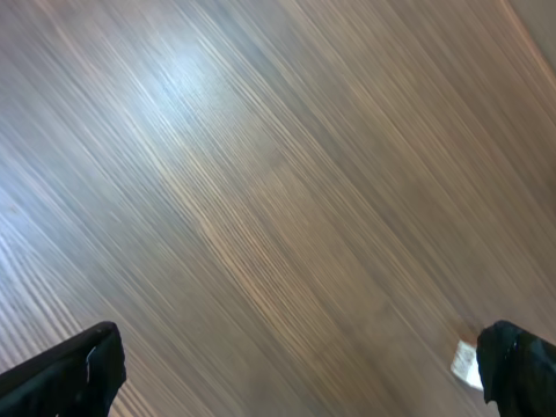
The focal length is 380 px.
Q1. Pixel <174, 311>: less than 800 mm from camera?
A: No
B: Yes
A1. B

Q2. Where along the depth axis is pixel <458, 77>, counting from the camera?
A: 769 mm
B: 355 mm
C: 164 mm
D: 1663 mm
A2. B

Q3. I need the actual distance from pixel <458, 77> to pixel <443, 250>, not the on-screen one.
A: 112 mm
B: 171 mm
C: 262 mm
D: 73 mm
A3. B

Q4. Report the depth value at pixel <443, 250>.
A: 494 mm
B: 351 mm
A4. B

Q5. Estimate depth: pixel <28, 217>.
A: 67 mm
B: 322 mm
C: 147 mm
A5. B

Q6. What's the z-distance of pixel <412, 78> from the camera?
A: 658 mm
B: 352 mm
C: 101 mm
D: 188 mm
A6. B

